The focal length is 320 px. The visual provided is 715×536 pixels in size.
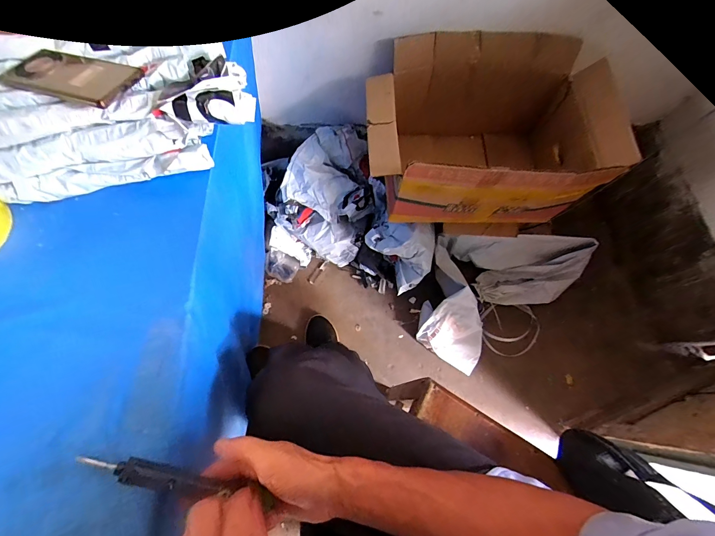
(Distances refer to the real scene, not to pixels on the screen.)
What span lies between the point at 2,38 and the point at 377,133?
0.566 metres

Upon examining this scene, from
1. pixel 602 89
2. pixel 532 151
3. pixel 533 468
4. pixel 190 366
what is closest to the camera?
pixel 190 366

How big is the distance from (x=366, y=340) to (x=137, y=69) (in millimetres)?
816

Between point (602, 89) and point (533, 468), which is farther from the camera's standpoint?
point (602, 89)

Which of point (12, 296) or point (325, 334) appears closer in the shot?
point (12, 296)

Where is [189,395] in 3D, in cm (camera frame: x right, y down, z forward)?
(-18.8, 14.3, 36.2)

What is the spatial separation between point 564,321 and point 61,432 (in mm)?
1196

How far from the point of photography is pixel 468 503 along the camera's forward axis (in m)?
0.292

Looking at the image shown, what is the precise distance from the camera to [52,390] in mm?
338

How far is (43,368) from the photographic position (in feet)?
1.139

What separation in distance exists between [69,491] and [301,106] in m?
0.856

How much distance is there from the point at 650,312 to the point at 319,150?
1027 mm

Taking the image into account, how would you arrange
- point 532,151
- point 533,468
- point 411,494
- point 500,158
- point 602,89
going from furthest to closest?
point 500,158
point 532,151
point 602,89
point 533,468
point 411,494

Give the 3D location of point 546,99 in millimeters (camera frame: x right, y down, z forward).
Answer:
(488, -434, 834)

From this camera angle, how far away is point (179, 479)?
311 mm

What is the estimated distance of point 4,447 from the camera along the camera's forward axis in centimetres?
31.8

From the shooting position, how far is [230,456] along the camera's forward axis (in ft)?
0.997

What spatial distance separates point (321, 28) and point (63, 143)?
21.46 inches

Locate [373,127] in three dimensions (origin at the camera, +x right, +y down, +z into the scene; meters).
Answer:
(0.035, -0.301, 0.691)

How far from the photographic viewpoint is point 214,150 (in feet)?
1.543

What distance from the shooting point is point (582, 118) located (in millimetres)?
725

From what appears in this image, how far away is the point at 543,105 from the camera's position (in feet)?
2.784

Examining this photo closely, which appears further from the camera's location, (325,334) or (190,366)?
(325,334)
